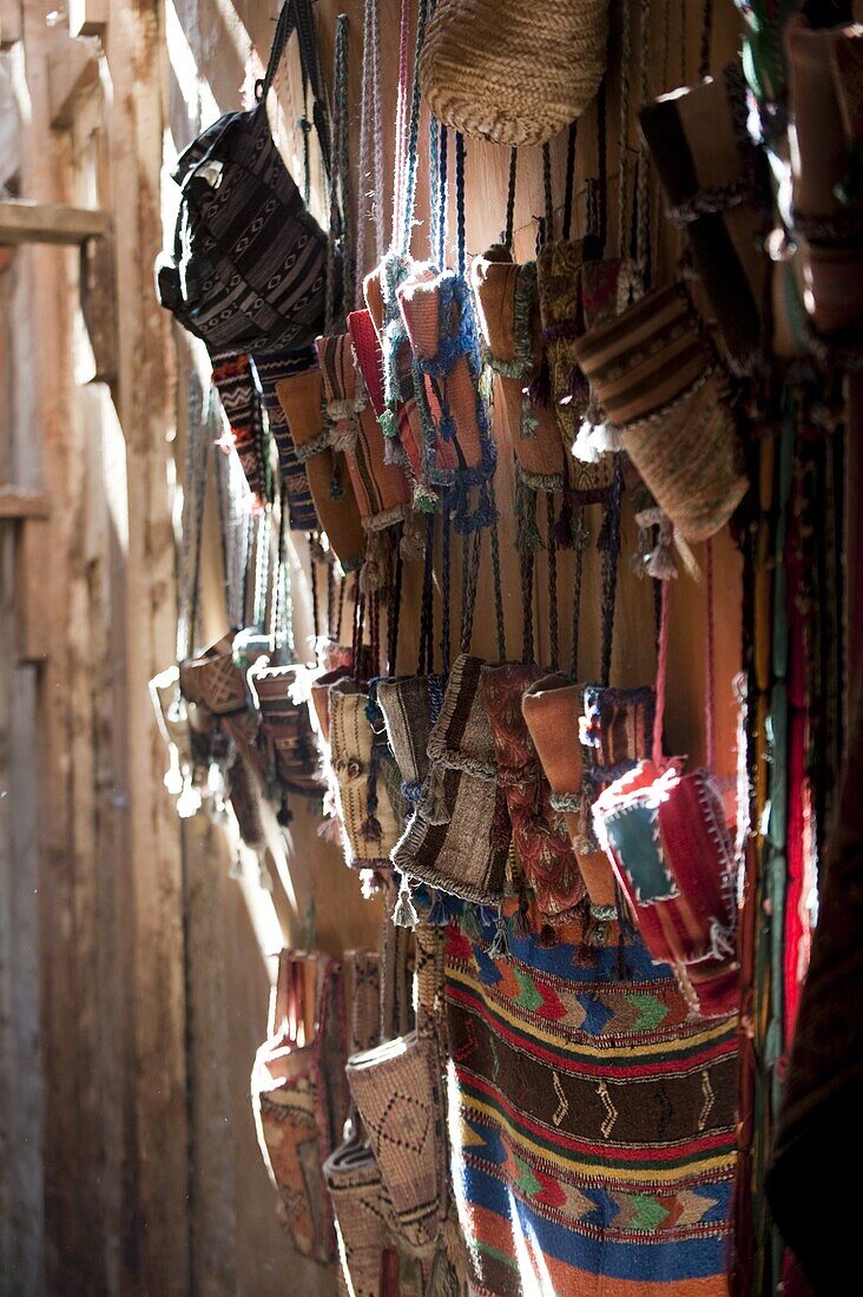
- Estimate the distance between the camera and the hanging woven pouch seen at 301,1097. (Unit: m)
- 2.55 metres
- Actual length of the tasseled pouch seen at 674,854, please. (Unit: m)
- 0.30 metres
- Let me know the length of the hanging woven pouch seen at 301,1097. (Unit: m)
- 0.35 metres
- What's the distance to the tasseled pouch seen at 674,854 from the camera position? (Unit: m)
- 1.54 metres
